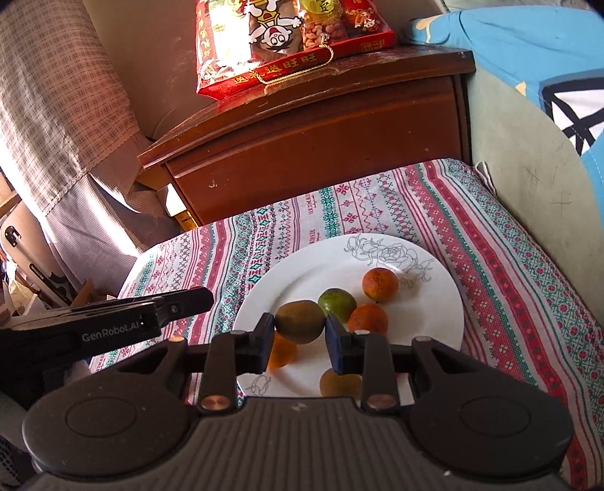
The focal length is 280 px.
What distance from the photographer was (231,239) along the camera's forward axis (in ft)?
1.324

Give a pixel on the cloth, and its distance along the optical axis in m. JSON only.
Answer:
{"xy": [510, 283], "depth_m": 0.193}

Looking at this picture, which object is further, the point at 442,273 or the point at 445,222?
the point at 445,222

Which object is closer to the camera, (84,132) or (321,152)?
(321,152)

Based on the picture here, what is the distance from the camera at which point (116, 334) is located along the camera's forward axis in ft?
0.392

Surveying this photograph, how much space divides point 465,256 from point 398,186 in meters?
0.151

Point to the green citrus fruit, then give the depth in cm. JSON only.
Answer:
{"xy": [337, 305], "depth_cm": 22.6}

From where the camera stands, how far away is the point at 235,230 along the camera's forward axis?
410 millimetres

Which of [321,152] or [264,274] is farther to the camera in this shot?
[321,152]

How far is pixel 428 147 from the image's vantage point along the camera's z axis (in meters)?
0.343

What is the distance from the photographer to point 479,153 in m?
0.315

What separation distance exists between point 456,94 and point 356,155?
171mm

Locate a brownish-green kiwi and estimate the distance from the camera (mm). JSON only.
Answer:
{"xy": [300, 321], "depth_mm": 134}

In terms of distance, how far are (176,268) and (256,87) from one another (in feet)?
1.187

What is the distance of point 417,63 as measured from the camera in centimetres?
25.5

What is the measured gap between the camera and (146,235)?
1.946 feet

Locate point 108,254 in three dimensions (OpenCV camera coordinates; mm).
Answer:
(-458, 2, 568)

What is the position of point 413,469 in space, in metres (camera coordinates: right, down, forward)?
(0.020, 0.038, 0.035)

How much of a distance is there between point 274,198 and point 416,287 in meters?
0.260

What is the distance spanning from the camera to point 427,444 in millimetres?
40
